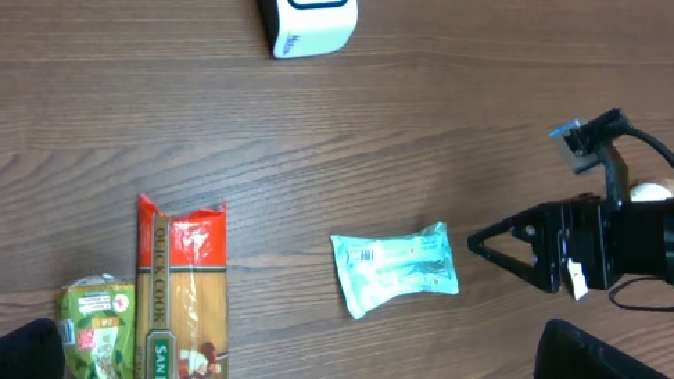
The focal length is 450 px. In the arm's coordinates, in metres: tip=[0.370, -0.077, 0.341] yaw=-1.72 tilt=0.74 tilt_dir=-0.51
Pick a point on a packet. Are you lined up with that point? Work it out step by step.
Packet: at (390, 267)
Spot straight below the gripper: (175, 303)
Gap right in the image ≈ 0.220 m
Gap up in the image ≈ 0.037 m
Image right, in the arm's axes = (cos(yaw), sin(yaw)) = (cos(-1.72), sin(-1.72)) = (-0.149, -0.989)
Image up, in the arm's axes = (-sin(yaw), cos(yaw)) = (0.989, -0.149)
Move = gap right · image right + gap up · image up = 0.220 · (-0.149, -0.989) + 0.037 · (0.989, -0.149) = (0.004, -0.223) m
New position = tip + move = (0.370, -0.077) + (0.004, -0.223) = (0.374, -0.300) m
Distance to move = √(0.004² + (-0.223)²) = 0.223 m
Lined up (within 0.02 m)? 0.223 ≥ 0.02, so no
